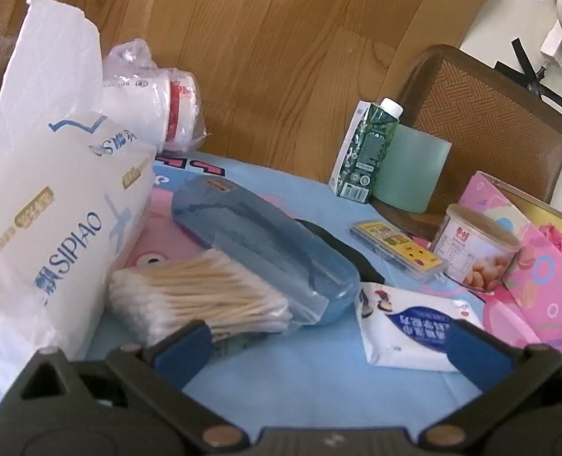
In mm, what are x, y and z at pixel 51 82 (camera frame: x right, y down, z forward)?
(-100, -61, 129)

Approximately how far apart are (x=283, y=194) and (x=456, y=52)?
1.064 feet

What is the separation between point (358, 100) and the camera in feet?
1.570

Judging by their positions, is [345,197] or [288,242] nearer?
[288,242]

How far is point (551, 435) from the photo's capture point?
0.150ft

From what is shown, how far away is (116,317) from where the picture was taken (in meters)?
0.164

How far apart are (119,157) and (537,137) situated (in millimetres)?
594

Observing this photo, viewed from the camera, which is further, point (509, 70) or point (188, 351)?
point (509, 70)

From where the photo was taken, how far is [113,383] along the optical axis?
0.083 metres

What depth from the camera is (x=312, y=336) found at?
7.94 inches

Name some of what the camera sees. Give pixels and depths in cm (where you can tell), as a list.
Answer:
- blue glasses case (269, 237)
- large SIPIAO tissue pack (37, 217): 11.7 cm

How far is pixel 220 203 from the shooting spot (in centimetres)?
25.0

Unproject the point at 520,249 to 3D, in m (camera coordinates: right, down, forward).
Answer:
(0.246, 0.022, 0.332)

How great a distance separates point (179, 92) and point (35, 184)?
25.1 centimetres

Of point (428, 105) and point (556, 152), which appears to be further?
point (556, 152)

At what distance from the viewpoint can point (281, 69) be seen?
0.443m

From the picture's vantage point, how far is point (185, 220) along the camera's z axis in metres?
0.246

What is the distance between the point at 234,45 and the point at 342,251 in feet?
0.983
